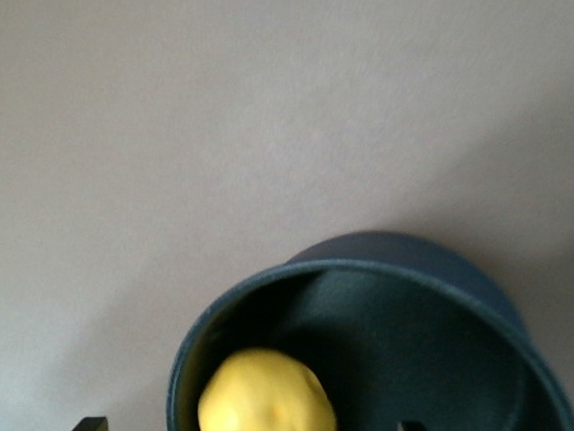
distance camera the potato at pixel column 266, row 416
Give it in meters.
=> Depth: 0.221 m.
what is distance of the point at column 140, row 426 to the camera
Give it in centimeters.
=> I'd say 33.5 cm.
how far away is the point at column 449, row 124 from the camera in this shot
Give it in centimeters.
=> Around 24.0 cm.
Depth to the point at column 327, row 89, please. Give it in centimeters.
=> Roughly 25.6 cm from the viewpoint.
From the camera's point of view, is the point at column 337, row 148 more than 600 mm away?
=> no
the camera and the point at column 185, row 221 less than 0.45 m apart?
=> yes
